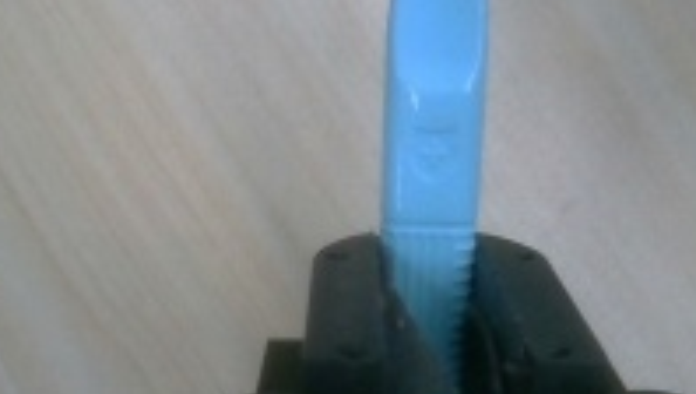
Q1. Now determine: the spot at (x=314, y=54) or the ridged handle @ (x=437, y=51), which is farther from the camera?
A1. the spot at (x=314, y=54)

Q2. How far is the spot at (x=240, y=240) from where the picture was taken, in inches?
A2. approximately 6.2 in

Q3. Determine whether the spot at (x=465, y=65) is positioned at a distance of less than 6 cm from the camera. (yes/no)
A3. no

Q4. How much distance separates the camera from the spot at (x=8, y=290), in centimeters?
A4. approximately 15.5 cm

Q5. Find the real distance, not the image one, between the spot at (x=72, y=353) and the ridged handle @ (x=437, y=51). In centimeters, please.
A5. approximately 10.5 cm

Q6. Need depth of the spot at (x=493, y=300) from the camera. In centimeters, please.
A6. approximately 8.8 cm

